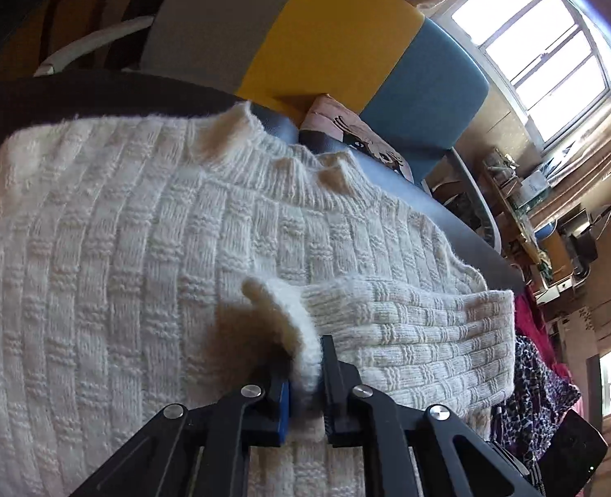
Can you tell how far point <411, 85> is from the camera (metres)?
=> The camera is 0.667 metres from point <411, 85>.
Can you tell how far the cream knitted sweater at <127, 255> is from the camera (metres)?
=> The camera is 0.112 metres from the cream knitted sweater at <127, 255>.
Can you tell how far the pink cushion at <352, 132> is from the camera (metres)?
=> The camera is 0.691 metres from the pink cushion at <352, 132>.
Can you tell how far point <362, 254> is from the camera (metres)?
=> The camera is 0.192 metres from point <362, 254>.
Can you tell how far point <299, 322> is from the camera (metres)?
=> The camera is 0.116 metres from point <299, 322>.
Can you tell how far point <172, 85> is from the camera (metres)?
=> The camera is 0.240 metres from point <172, 85>.
